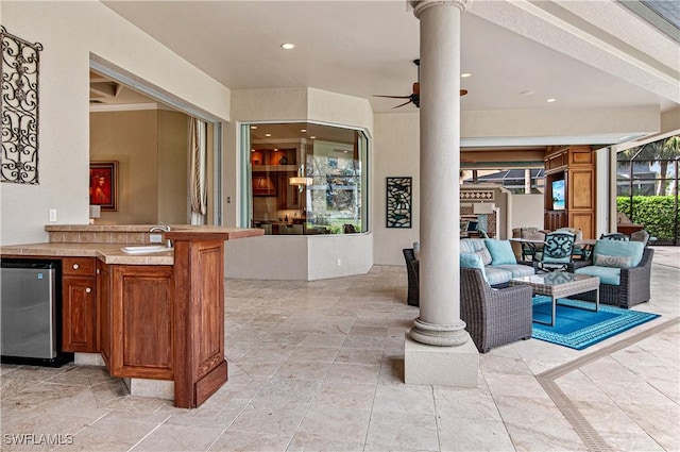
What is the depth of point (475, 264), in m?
3.771
